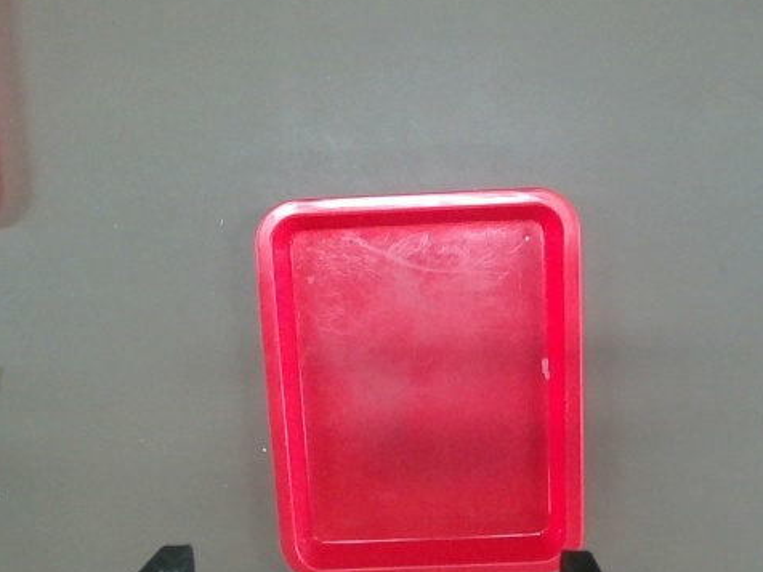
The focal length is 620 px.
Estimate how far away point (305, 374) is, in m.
0.553
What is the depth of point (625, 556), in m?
0.574
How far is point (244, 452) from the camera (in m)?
0.565
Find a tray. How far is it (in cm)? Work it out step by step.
Location: (420, 383)
Opposite edges: (268, 396), (583, 379)
Size in pixels = √((583 - 268)² + (396 - 379)²) = 315 px
Physical size ≈ 27.2 cm
Depth = focal length × physical size / size in pixels = 620 × 27.2 / 315 = 53.5 cm
